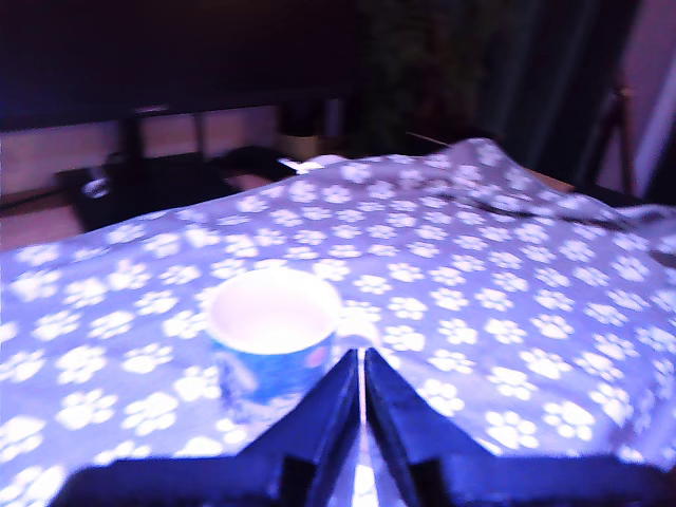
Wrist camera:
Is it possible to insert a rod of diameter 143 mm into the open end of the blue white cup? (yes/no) no
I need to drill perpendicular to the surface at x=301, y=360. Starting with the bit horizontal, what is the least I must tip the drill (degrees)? 2 degrees
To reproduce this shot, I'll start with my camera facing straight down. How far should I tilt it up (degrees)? 58 degrees
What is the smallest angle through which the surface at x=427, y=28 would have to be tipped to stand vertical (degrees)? 3 degrees
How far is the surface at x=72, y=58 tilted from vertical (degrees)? 2 degrees
